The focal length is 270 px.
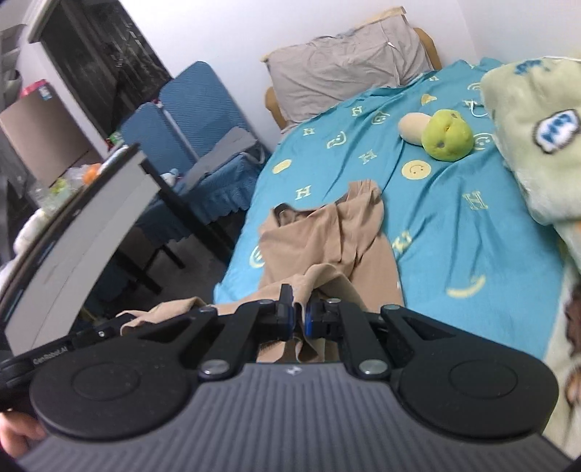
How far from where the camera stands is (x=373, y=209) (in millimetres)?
452

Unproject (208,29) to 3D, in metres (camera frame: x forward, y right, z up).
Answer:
(0.989, -0.417, 0.959)

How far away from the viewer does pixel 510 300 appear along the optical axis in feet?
0.809

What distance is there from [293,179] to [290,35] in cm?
83.4

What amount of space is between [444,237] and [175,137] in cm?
141.9

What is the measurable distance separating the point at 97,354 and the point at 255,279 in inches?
17.25

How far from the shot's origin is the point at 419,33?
2.644 feet

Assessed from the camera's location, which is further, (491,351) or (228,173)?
(228,173)

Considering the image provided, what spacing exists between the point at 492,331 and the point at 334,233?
28.6 centimetres

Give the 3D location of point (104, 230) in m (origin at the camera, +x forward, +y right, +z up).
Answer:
(0.620, -0.538, -0.007)

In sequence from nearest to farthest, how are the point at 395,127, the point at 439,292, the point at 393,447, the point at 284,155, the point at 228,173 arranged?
the point at 393,447 < the point at 439,292 < the point at 395,127 < the point at 284,155 < the point at 228,173

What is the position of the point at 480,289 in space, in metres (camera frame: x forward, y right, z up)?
(0.279, 0.237, -0.079)

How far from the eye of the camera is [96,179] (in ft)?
2.013

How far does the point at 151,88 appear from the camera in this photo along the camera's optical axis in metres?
1.267

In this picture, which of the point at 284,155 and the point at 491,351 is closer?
the point at 491,351

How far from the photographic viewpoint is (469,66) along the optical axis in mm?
723

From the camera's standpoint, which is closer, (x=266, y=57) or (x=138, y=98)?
(x=266, y=57)

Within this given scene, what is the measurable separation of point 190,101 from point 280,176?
2.780 feet

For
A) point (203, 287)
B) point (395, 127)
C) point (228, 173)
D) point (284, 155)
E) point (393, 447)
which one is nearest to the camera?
point (393, 447)

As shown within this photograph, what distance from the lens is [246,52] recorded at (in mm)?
1071

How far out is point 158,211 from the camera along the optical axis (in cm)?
126.3

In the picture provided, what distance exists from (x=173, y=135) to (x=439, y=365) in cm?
156.1

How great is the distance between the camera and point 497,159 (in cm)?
40.3
